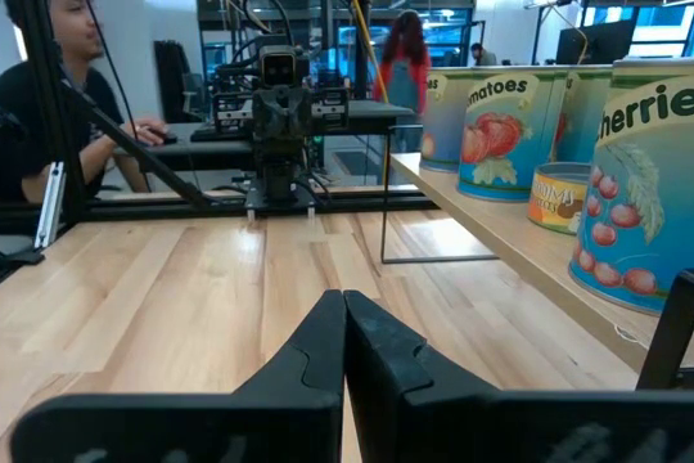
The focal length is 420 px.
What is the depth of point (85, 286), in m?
0.513
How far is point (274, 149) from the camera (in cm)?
70.8
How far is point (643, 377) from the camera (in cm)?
14.9
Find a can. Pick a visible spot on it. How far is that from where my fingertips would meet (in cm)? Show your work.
Where the fingertips would meet: at (348, 306), depth ≈ 10.9 cm
Can: at (650, 224), depth ≈ 16.3 cm
Ahead = object depth - fingertip depth = 16.3 - 10.9 = 5.4 cm
Right of the fingertips ≈ 12.4 cm
Down from the fingertips ≈ -2.3 cm
Straight-line distance = √(ahead² + right² + down²) = √(5.4² + 12.4² + (-2.3)²) = 13.7 cm
